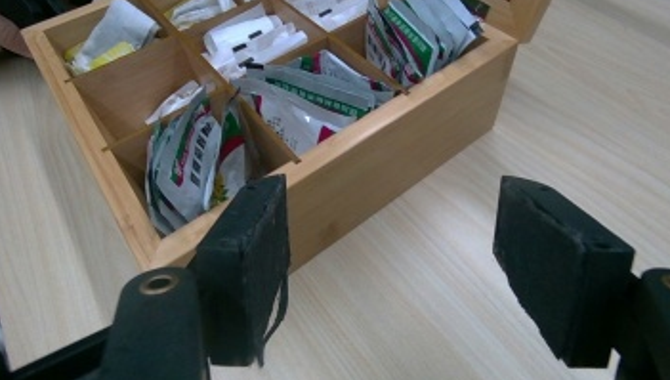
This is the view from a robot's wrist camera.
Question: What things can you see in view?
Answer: A divided wooden box holding small packets and white wrapped items sits on a pale wood-grain surface, with two black gripper fingers in front.

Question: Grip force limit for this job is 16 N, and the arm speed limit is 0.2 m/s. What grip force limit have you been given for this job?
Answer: 16 N

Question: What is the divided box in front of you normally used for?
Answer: Sorting and storing small items

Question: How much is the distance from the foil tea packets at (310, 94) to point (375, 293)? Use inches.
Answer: Around 4.5 inches

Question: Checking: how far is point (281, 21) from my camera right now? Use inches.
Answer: Around 11.5 inches

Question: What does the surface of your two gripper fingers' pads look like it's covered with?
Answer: Black tape or rubber-like material

